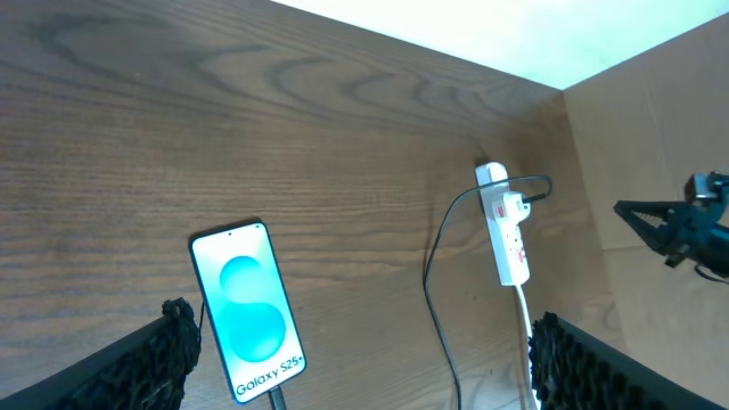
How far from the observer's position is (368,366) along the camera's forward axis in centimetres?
42.5

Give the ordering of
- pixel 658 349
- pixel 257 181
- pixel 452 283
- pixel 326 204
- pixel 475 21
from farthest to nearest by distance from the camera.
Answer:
1. pixel 658 349
2. pixel 475 21
3. pixel 452 283
4. pixel 326 204
5. pixel 257 181

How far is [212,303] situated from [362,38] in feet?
1.342

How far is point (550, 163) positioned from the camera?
0.812 meters

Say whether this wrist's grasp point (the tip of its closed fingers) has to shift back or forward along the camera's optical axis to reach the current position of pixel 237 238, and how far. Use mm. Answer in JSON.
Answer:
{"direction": "forward", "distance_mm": 261}

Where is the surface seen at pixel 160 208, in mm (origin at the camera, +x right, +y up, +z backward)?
(-186, -3, -330)

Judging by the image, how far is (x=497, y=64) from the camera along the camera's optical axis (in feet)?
2.404

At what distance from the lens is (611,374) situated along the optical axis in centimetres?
7.0

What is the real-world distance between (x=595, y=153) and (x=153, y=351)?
1.006 metres

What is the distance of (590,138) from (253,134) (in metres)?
0.824

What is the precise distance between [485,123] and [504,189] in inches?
5.60

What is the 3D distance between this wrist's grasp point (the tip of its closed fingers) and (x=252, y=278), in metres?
0.287

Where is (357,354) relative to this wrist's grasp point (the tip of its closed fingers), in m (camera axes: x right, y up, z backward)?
(-0.011, -0.136, -0.325)

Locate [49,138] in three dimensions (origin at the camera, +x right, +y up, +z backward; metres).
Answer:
(-0.253, 0.053, -0.292)

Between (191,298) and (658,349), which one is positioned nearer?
(191,298)

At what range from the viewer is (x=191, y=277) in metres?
0.334

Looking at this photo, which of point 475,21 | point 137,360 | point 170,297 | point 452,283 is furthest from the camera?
point 475,21

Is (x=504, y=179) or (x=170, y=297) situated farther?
(x=504, y=179)

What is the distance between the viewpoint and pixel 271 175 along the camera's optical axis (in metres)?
0.402

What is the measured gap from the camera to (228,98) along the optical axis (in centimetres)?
39.0

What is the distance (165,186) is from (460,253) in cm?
40.9

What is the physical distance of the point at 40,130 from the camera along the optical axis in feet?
0.949

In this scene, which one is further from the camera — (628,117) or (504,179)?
(628,117)

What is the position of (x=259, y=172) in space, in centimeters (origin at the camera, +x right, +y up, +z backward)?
(-11.5, 3.5, -39.4)

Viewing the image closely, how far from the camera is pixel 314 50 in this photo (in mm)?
475

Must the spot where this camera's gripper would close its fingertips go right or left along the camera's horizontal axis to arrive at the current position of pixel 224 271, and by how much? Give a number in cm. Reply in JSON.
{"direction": "left", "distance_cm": 13.2}

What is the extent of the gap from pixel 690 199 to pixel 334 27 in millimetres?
558
